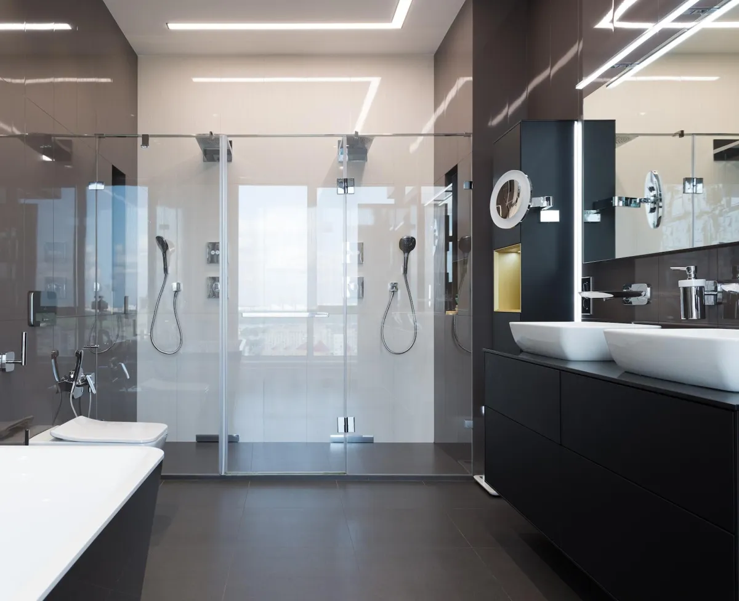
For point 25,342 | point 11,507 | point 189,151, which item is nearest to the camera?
point 11,507

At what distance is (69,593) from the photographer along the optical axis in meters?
0.98

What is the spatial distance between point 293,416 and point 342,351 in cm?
52

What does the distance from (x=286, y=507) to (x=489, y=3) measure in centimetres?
333

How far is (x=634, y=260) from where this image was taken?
8.64ft

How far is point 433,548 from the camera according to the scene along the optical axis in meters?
2.57

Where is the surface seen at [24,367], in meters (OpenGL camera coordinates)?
(-1.64, -0.32, -2.68)

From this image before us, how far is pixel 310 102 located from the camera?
450 centimetres

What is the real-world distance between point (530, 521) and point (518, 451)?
0.29 meters

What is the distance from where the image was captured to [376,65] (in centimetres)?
453

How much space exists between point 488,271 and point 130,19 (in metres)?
3.01

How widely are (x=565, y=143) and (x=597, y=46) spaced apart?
1.61 feet

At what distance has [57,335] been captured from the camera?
9.88 feet

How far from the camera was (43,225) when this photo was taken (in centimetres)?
285

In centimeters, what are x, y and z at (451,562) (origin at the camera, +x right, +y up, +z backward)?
(35, -112, -243)

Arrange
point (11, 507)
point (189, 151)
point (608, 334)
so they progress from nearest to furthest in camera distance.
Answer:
point (11, 507)
point (608, 334)
point (189, 151)

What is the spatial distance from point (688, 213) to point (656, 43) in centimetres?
80

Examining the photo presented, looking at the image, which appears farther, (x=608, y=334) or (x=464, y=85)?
(x=464, y=85)

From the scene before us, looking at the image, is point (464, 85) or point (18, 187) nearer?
point (18, 187)

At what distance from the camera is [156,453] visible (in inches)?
63.9

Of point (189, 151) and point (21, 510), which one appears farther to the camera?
point (189, 151)

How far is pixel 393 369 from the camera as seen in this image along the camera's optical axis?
371cm

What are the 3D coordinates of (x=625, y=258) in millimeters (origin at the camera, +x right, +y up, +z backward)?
(1213, 200, -2684)
